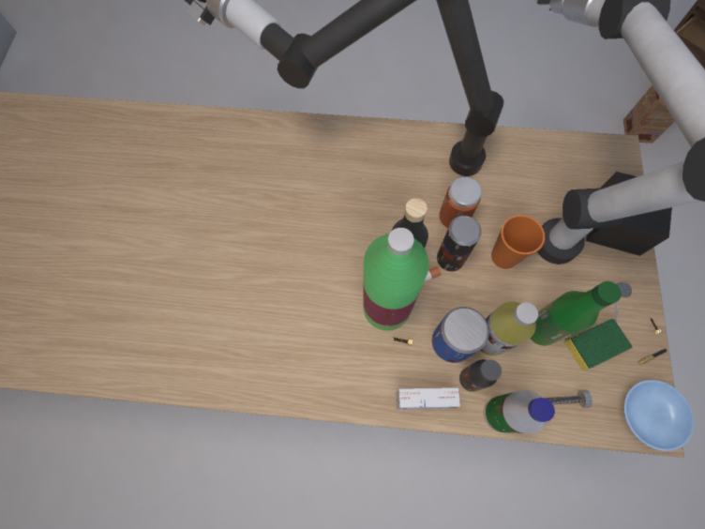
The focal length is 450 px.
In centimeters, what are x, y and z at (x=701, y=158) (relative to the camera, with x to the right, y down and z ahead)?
(34.9, -10.6, 44.5)

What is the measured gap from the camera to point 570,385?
76.3 centimetres

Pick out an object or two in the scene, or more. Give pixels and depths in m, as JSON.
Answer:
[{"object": "jar", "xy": [460, 200], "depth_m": 0.771}, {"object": "bottle", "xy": [573, 312], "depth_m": 0.642}, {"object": "bowl", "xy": [659, 415], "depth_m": 0.739}, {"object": "can", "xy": [460, 335], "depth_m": 0.686}]

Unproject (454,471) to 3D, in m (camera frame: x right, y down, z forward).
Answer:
(0.346, 0.702, 1.512)

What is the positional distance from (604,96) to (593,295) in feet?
6.084

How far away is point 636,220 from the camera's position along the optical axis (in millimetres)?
772

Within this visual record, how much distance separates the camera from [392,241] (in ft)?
1.722

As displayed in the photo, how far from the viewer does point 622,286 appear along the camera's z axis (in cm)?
81.8

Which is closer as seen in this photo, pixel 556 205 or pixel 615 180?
pixel 615 180

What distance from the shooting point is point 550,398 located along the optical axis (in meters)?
0.740

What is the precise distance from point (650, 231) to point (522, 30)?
181.7 cm

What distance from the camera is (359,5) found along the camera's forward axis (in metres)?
0.610

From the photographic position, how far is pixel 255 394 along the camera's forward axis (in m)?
0.769

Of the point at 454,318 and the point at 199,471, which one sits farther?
the point at 199,471

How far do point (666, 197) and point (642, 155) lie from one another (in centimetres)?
171.0

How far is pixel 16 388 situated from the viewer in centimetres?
78.0

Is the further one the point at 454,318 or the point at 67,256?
the point at 67,256

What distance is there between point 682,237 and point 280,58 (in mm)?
1826
